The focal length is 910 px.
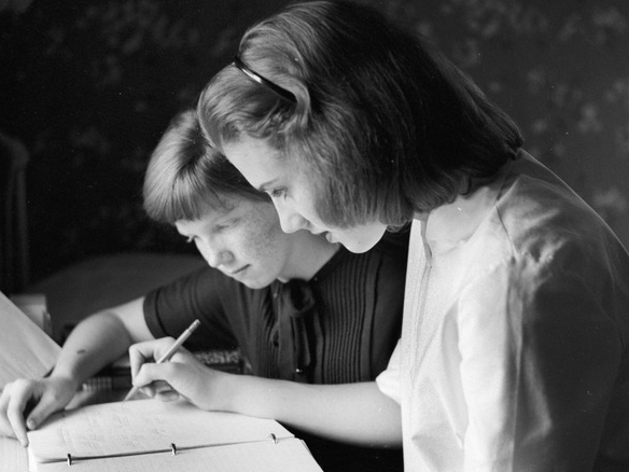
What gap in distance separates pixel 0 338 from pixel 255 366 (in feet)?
1.31

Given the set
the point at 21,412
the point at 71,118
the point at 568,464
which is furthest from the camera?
the point at 71,118

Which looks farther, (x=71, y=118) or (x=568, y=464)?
(x=71, y=118)

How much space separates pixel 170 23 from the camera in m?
1.41

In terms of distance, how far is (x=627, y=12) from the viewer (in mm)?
1503

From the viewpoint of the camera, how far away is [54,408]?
124 cm

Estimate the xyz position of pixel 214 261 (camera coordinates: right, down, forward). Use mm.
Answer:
(-143, 36, 1299)

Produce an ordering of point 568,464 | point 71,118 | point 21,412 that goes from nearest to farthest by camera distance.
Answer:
point 568,464 → point 21,412 → point 71,118

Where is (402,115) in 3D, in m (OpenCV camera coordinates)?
(0.08, -0.11, 0.84)

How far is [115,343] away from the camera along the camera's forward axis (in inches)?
57.5

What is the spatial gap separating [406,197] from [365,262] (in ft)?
1.47

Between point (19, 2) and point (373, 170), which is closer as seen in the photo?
point (373, 170)

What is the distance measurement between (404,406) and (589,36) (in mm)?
738

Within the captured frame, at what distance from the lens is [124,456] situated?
1079 mm

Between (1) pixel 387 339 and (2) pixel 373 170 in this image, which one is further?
(1) pixel 387 339

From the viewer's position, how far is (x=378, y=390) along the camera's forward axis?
1251 millimetres

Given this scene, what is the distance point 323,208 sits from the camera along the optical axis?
2.93 feet

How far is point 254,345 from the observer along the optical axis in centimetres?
145

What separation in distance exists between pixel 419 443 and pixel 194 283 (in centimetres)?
59

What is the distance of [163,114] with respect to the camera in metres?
1.45

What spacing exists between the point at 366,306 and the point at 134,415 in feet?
1.20

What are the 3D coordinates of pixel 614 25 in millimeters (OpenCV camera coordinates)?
(493, -346, 1504)

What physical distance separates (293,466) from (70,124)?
26.5 inches
